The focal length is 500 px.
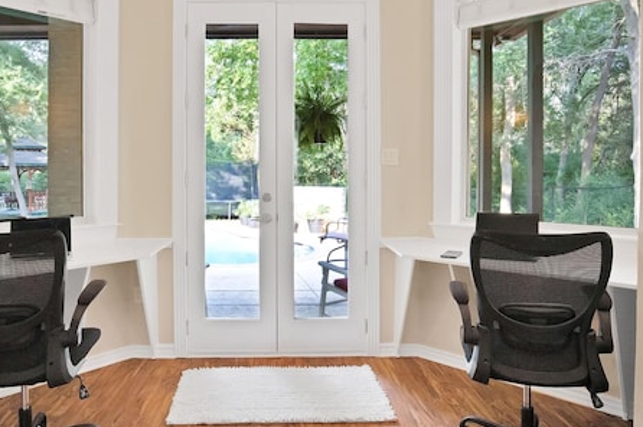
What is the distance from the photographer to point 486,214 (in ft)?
8.42

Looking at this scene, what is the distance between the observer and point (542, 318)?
192 cm

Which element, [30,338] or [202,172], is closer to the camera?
[30,338]

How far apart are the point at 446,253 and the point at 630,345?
2.98 feet

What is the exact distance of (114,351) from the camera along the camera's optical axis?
3.12 metres

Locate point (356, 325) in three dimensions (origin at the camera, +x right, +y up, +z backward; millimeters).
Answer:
(223, -720, -3313)

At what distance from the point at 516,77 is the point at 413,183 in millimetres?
876

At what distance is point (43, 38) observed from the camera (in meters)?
2.76

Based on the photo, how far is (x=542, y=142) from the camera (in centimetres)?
294

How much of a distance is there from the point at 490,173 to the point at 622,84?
2.70 ft

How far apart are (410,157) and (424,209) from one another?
35 centimetres

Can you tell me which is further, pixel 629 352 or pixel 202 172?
pixel 202 172

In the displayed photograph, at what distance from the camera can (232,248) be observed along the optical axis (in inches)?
126

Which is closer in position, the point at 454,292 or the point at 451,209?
the point at 454,292

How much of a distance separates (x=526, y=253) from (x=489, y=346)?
1.28 feet

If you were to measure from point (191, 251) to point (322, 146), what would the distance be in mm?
1078

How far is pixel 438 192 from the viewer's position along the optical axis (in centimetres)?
321

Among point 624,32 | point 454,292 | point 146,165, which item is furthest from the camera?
point 146,165

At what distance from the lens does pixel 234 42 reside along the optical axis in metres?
3.13

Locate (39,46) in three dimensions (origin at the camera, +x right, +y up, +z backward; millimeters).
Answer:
(-1635, 965, -2754)

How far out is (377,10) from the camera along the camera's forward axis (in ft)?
10.4

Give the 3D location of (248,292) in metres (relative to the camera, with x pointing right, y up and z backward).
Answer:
(-0.47, -0.50, -3.24)

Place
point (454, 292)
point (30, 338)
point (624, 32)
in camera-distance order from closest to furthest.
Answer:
1. point (30, 338)
2. point (454, 292)
3. point (624, 32)
